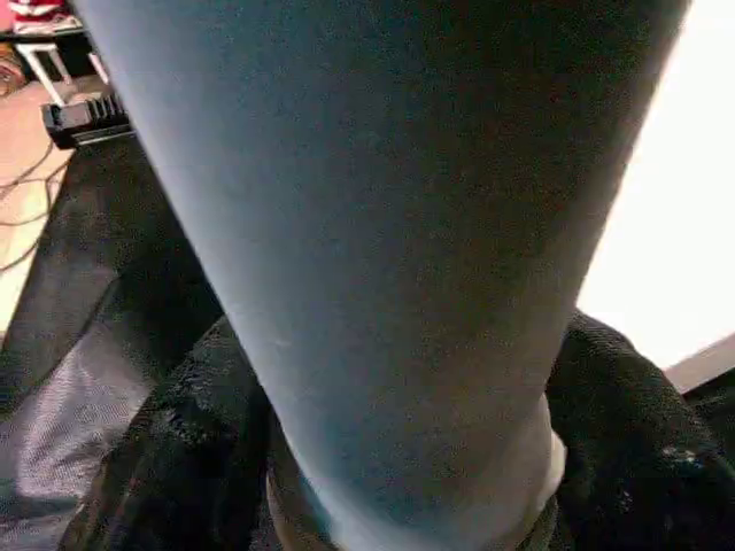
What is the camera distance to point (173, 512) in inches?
2.29

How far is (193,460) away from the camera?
0.062 metres

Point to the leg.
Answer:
(379, 254)

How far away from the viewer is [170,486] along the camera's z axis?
59mm

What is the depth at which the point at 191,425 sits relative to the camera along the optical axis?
0.211 ft
